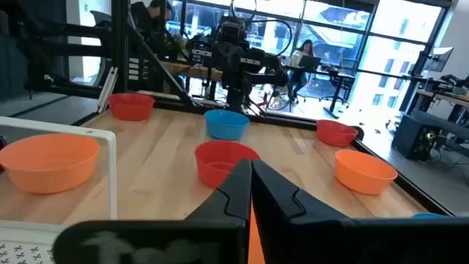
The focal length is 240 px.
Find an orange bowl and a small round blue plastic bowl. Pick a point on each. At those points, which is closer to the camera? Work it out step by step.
Orange bowl: at (367, 182), depth: about 44.8 cm
Small round blue plastic bowl: at (225, 127), depth: about 58.3 cm
Comparison: 44.8 < 58.3
Closer: orange bowl
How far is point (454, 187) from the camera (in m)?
2.494
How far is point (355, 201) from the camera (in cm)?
43.9
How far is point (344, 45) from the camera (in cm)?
388.8
